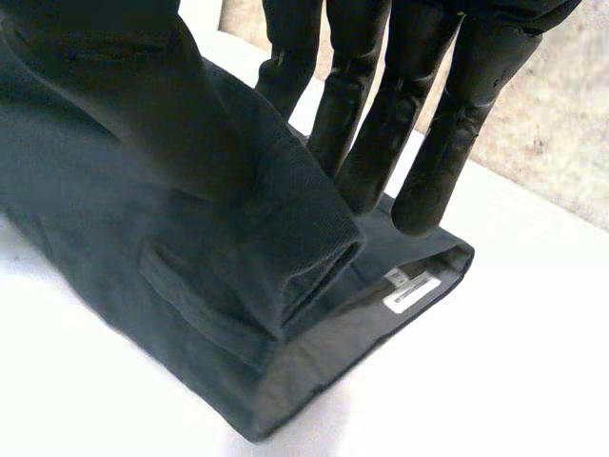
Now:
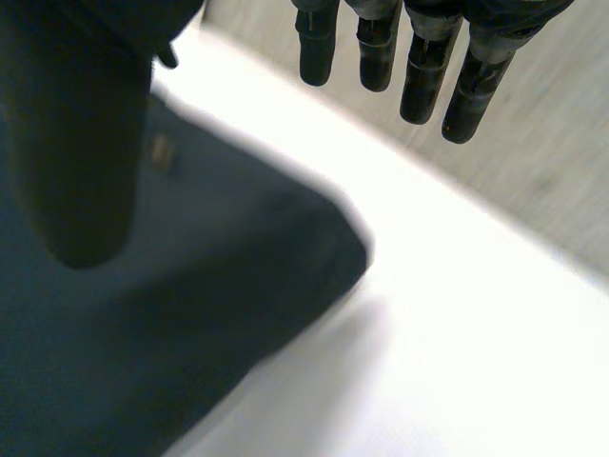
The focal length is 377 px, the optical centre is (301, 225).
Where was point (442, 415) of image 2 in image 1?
[472, 311]
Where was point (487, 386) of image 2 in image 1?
[503, 294]
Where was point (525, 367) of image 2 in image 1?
[530, 283]
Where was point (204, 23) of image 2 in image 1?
[219, 33]
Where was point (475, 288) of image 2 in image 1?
[487, 233]
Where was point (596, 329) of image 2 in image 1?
[588, 258]
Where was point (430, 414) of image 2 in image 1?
[464, 311]
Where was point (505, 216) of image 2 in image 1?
[508, 178]
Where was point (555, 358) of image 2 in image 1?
[553, 277]
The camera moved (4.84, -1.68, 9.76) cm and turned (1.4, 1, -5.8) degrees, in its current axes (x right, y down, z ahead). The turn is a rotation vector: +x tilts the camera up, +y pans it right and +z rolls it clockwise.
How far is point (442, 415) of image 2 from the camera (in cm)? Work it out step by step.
Match in image 1: (472, 311)
Lens distortion: small
With the camera's turn undone = (472, 311) rotated by (-1.4, -1, 5.8) degrees = (455, 337)
Shift in y = 337 - 415 = -78 px
Pixels from centre = 337 - 225 = 112 px
Depth = (focal length * move down - pixels from centre * move ahead) / shift = (377 * (-1.68) - 112 * 9.76) / (-78) = (-633.36 - 1093.12) / (-78) = -1726.48 / (-78) = 22.1 cm
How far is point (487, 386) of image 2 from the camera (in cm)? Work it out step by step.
Match in image 1: (503, 294)
Lens distortion: small
With the camera's turn undone = (503, 294) rotated by (-1.4, -1, 5.8) degrees = (487, 323)
Shift in y = 323 - 386 = -63 px
Pixels from centre = 323 - 225 = 98 px
Depth = (focal length * move down - pixels from centre * move ahead) / shift = (377 * (-1.68) - 98 * 9.76) / (-63) = (-633.36 - 956.48) / (-63) = -1589.84 / (-63) = 25.2 cm
